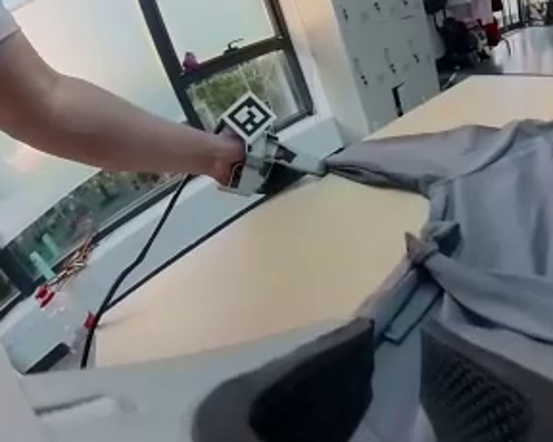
Question: Say the depth of the worktop @ 239,246.
Answer: 43.0cm

Question: Camera-to-point at 204,114 range?
Answer: 218.5cm

Question: Which one's nearer, the point at 288,33 or the point at 415,200?
Answer: The point at 415,200

Question: What's the straight distance from the worktop @ 239,246 over to the point at 432,0?
Answer: 290.9cm

Question: How much more distant from the viewpoint is the point at 168,114 than the point at 519,202?
Answer: 185.0cm

